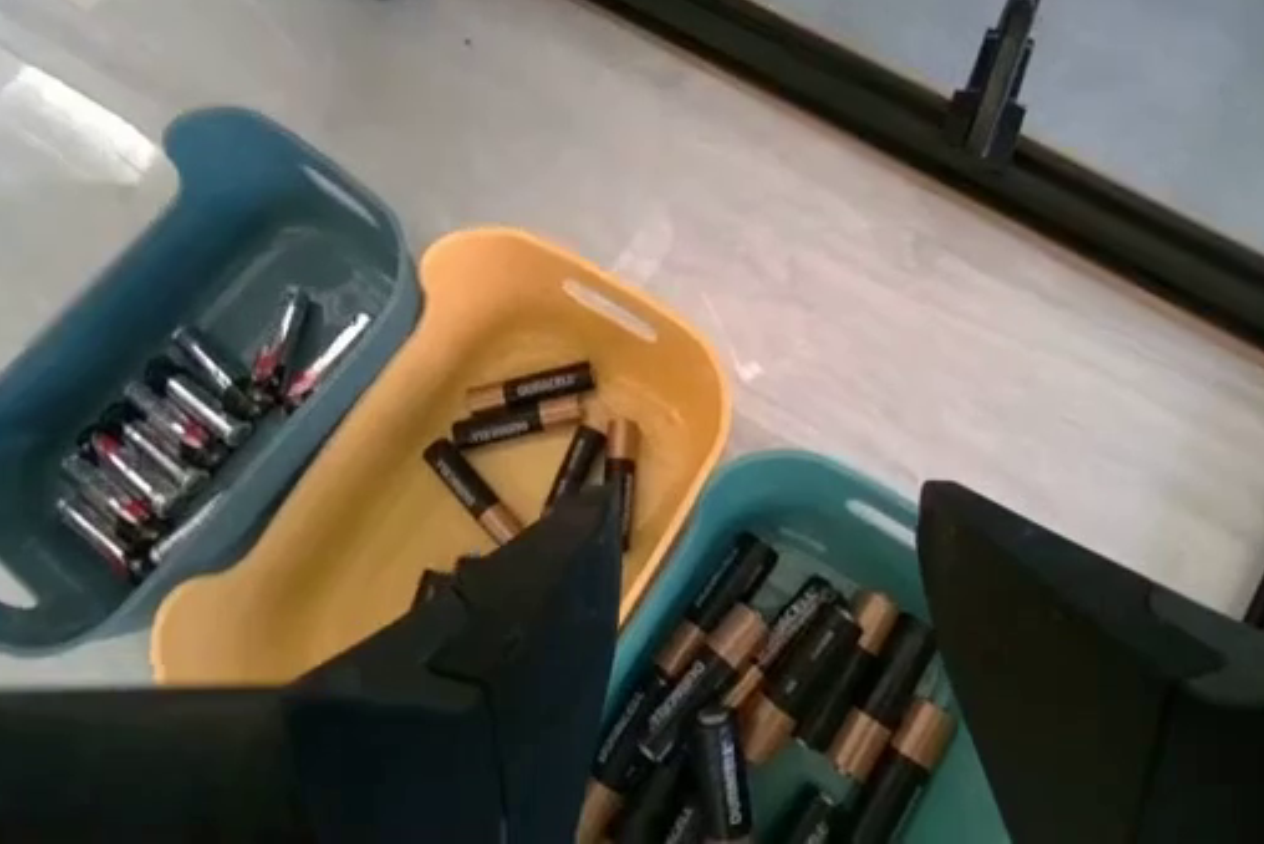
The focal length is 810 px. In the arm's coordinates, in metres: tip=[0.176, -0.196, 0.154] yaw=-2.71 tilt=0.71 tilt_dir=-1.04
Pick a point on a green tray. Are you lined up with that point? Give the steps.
Green tray: pixel (772, 670)
Spot straight below the gripper: (771, 614)
Gap right in the picture ≈ 0.000 m
Gap up in the picture ≈ -0.017 m
Picture right, in the arm's axes = (cos(yaw), sin(yaw)) = (cos(-2.71), sin(-2.71)) = (-0.908, -0.418)
Picture up, in the arm's axes = (-sin(yaw), cos(yaw)) = (0.418, -0.908)
Move = gap right × picture right + gap up × picture up = 0.000 × (-0.908, -0.418) + (-0.017) × (0.418, -0.908) = (-0.007, 0.015) m
Target = tip + move = (0.176, -0.196) + (-0.007, 0.015) = (0.169, -0.181) m
Length of the move = √((-0.007)² + 0.015²) = 0.017 m
Lined up (within 0.02 m)? 0.017 < 0.02, so yes
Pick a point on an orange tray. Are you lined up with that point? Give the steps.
Orange tray: pixel (526, 434)
Spot straight below the gripper: (771, 614)
Gap right in the picture ≈ -0.079 m
Gap up in the picture ≈ 0.057 m
Picture right, in the arm's axes = (cos(yaw), sin(yaw)) = (cos(-2.71), sin(-2.71)) = (-0.908, -0.418)
Picture up, in the arm's axes = (-sin(yaw), cos(yaw)) = (0.418, -0.908)
Move = gap right × picture right + gap up × picture up = -0.079 × (-0.908, -0.418) + 0.057 × (0.418, -0.908) = (0.096, -0.019) m
Target = tip + move = (0.176, -0.196) + (0.096, -0.019) = (0.272, -0.215) m
Length of the move = √(0.096² + (-0.019)²) = 0.098 m
Lined up (within 0.02 m)? 0.098 ≥ 0.02, so no
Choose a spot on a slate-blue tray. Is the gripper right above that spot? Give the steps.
Slate-blue tray: pixel (177, 434)
Spot straight below the gripper: (771, 614)
Gap right in the picture ≈ -0.200 m
Gap up in the picture ≈ 0.058 m
Picture right, in the arm's axes = (cos(yaw), sin(yaw)) = (cos(-2.71), sin(-2.71)) = (-0.908, -0.418)
Picture up, in the arm's axes = (-sin(yaw), cos(yaw)) = (0.418, -0.908)
Move = gap right × picture right + gap up × picture up = -0.200 × (-0.908, -0.418) + 0.058 × (0.418, -0.908) = (0.206, 0.031) m
Target = tip + move = (0.176, -0.196) + (0.206, 0.031) = (0.382, -0.165) m
Length of the move = √(0.206² + 0.031²) = 0.208 m
Lined up (within 0.02 m)? 0.208 ≥ 0.02, so no
